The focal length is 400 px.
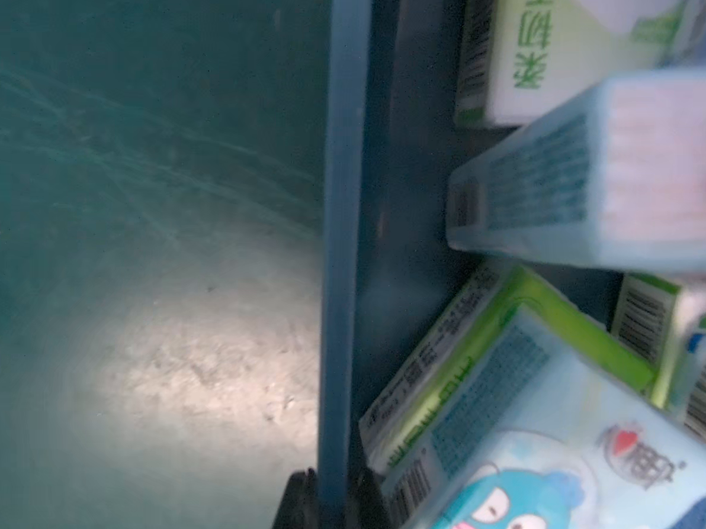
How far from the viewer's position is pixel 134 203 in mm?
132

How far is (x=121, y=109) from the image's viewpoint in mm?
125

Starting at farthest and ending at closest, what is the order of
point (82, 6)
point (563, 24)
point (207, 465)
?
point (207, 465) > point (82, 6) > point (563, 24)

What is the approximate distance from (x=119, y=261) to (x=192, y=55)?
2.77 inches

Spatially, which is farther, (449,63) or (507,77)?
(449,63)

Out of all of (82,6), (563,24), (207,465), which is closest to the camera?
(563,24)

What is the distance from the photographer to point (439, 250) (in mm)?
134

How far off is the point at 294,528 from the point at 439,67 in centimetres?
11.9

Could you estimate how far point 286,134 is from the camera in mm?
130

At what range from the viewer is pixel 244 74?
12.5cm

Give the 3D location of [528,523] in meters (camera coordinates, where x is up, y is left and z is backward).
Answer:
(-0.055, -0.039, -0.094)

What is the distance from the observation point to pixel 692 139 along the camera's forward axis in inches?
2.36

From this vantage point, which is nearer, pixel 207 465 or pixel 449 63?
pixel 449 63

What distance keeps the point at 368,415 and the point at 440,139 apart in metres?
0.086

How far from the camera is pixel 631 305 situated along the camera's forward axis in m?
0.127

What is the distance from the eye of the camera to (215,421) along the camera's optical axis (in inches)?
5.99

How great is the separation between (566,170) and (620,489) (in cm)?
7.0

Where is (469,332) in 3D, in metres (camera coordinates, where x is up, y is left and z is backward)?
(-0.018, -0.032, -0.117)

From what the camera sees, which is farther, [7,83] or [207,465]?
[207,465]

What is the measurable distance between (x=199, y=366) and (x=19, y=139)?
95 mm

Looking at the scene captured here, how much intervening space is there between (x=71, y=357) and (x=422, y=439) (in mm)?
132

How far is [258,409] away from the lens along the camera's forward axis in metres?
0.151

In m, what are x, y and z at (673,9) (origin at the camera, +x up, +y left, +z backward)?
(0.053, -0.070, -0.097)
